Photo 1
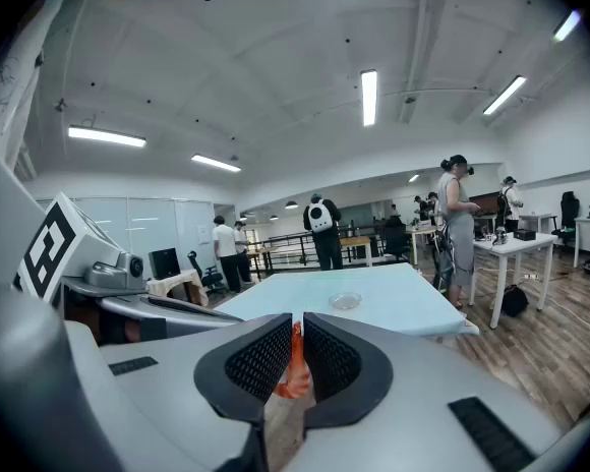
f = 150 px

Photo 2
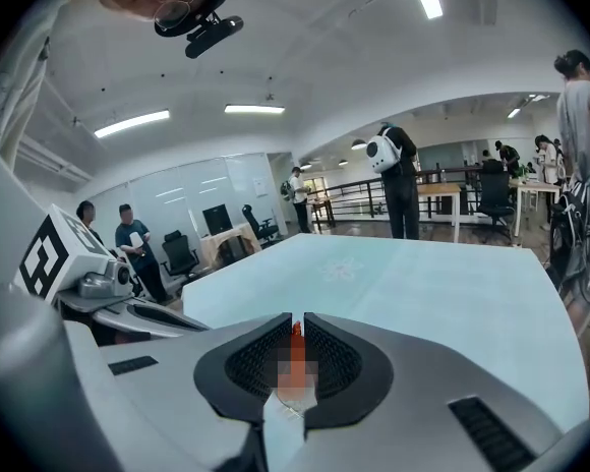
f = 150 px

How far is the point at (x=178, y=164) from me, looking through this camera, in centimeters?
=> 264 cm
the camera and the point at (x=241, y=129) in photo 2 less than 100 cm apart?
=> no
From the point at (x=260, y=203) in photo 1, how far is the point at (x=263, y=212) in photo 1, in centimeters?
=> 151 cm
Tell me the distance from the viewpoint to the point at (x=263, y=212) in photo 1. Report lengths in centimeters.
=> 593 cm
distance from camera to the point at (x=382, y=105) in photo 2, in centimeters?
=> 206 cm
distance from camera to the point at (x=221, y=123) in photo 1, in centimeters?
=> 266 cm
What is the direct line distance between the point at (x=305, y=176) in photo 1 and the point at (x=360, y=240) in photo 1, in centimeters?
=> 217 cm
